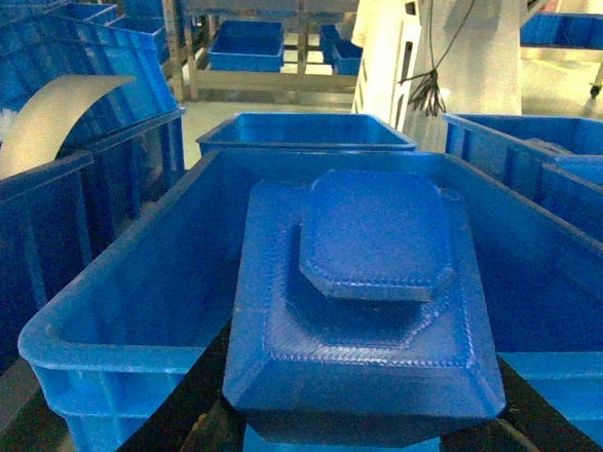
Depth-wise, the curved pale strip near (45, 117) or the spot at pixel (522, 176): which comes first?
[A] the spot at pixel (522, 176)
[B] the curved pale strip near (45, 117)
[B] the curved pale strip near (45, 117)
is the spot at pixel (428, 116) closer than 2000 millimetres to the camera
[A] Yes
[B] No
[A] Yes
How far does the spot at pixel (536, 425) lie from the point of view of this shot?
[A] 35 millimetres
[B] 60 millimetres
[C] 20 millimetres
[B] 60 millimetres
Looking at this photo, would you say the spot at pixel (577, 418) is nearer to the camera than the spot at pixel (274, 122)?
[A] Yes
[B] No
[A] Yes
